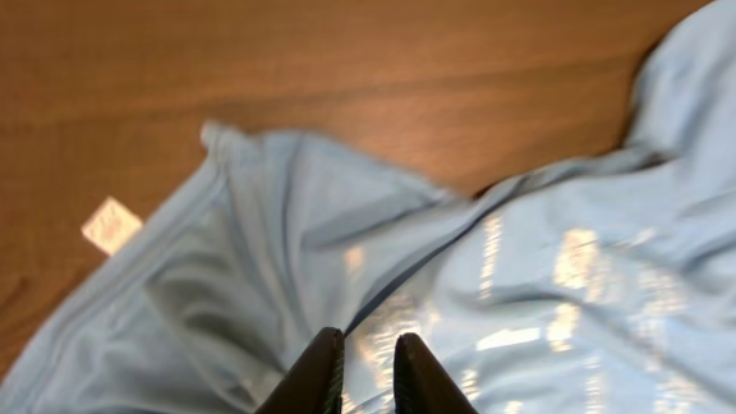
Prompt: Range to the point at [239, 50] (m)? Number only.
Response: 0.255

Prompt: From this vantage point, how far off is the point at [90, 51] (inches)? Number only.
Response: 9.6

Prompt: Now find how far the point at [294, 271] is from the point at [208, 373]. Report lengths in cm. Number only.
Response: 8.1

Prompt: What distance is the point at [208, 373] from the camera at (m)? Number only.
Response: 0.255

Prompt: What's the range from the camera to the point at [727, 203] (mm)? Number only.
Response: 299

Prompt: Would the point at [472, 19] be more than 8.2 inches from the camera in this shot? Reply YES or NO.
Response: YES.

